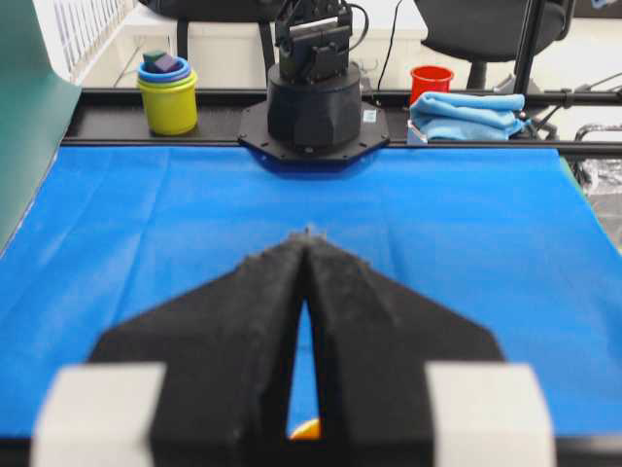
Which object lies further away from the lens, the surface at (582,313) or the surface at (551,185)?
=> The surface at (551,185).
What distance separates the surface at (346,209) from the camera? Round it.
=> 73 centimetres.
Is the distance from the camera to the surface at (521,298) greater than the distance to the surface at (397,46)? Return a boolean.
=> False
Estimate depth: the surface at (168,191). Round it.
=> 76 centimetres.
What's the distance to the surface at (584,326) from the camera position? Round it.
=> 56 centimetres.
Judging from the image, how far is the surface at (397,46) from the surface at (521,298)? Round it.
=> 110 centimetres.
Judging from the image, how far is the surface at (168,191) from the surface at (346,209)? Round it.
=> 22 centimetres.
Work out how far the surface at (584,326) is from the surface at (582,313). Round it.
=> 2 centimetres.
